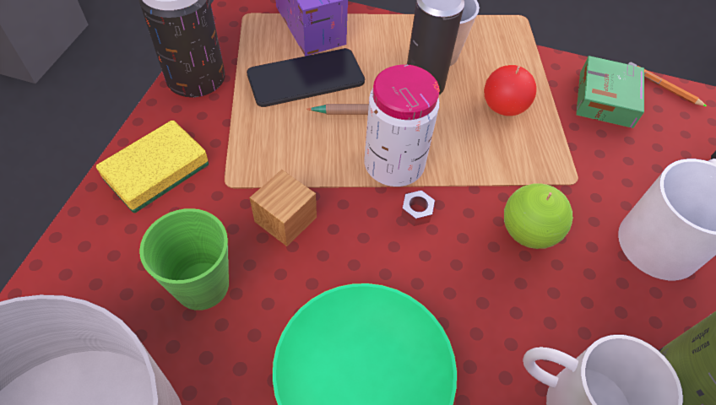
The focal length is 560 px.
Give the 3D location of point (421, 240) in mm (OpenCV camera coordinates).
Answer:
(68, 41, 602)

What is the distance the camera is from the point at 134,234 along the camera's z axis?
1.944 feet

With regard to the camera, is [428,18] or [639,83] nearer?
[428,18]

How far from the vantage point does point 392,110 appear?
21.12 inches

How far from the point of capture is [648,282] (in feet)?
1.923

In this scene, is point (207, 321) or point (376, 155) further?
point (376, 155)

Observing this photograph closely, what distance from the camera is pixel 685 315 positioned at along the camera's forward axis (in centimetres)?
56.7

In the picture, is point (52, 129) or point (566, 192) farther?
point (52, 129)

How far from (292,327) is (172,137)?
0.882ft

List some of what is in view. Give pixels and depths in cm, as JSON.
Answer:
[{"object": "can", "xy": [435, 36], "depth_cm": 62.9}, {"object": "box", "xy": [611, 92], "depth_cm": 69.6}, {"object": "sponge", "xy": [153, 165], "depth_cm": 61.1}, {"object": "block", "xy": [284, 207], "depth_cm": 56.3}]

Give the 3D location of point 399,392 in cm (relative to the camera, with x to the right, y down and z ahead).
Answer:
(3.8, 17.3, 50.9)

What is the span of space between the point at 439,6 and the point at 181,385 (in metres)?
0.463

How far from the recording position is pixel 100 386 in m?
0.501

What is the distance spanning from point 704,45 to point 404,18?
1.593 metres

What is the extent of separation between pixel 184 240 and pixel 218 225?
0.053 metres

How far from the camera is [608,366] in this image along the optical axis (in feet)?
1.675

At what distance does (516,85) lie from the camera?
660mm

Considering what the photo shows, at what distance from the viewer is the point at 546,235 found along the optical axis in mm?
560
